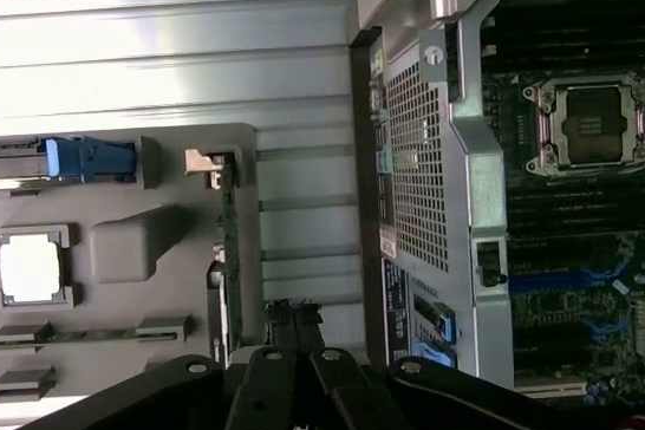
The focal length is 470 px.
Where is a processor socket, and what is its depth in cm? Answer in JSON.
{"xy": [590, 116], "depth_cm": 34.9}
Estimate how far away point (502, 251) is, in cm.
20.4
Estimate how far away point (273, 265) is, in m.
0.370
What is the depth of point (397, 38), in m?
0.294
